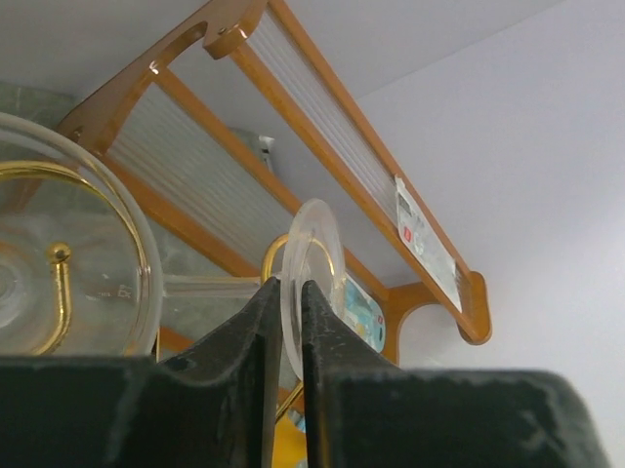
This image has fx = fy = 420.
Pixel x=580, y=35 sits 54.1 cm from the camera.
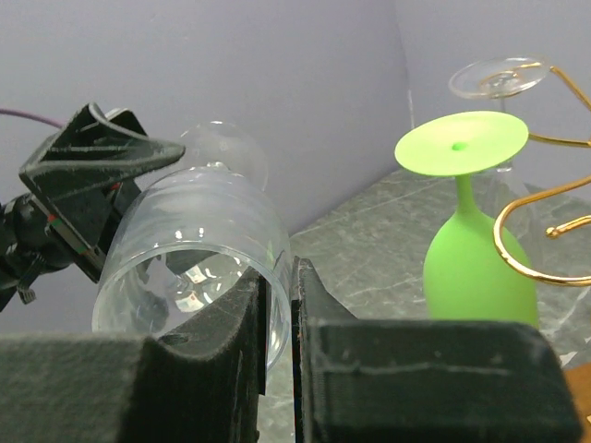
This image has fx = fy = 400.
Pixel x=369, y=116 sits 85.7 cm from the camera.
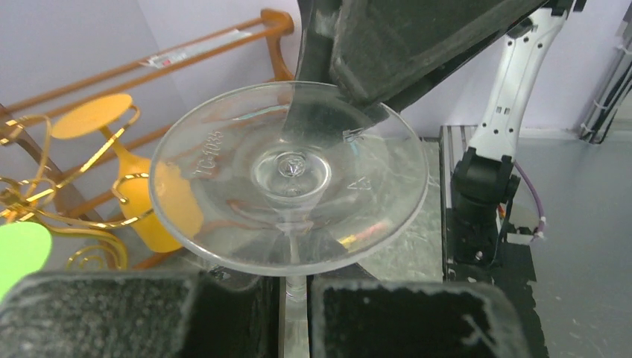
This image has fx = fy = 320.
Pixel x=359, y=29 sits 6.6 cm from the camera.
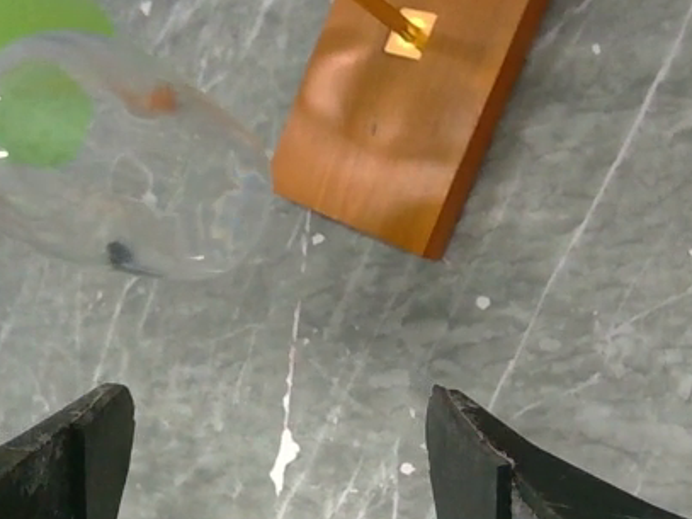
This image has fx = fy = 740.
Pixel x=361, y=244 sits 42.0 cm from the camera.
